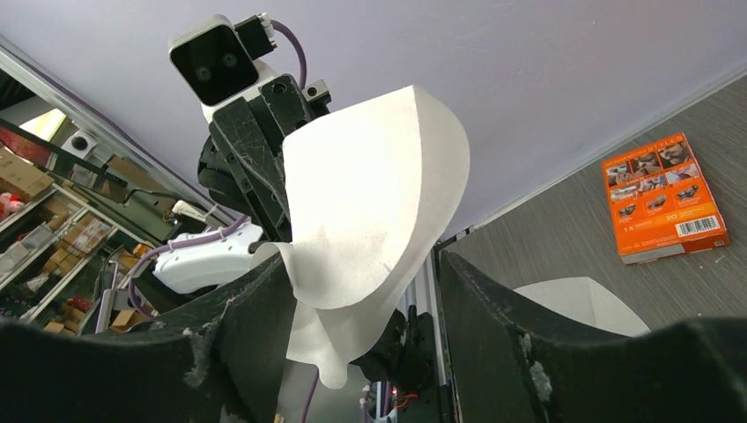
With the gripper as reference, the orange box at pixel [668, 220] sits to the right.
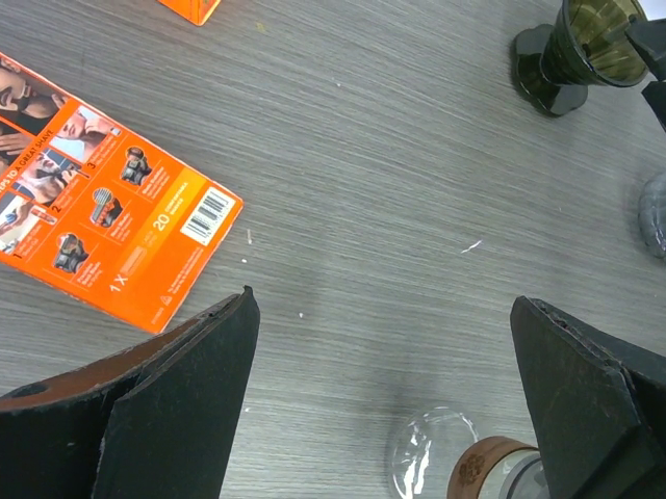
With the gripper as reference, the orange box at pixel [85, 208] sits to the left.
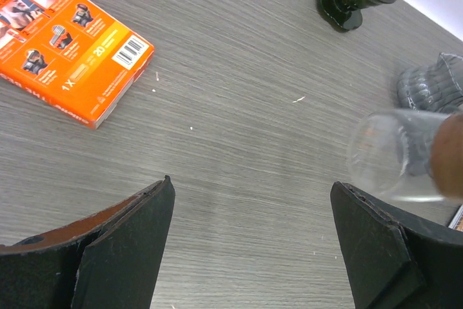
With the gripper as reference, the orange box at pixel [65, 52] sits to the left.
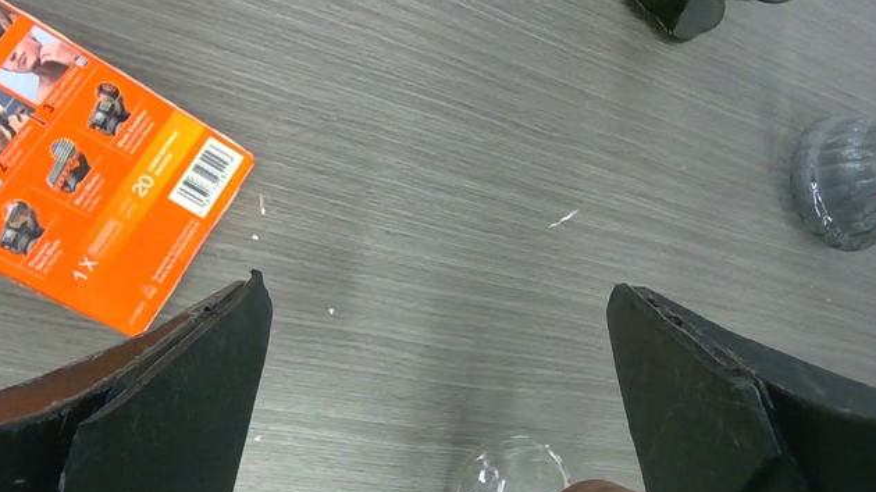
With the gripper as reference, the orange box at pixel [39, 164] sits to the left.
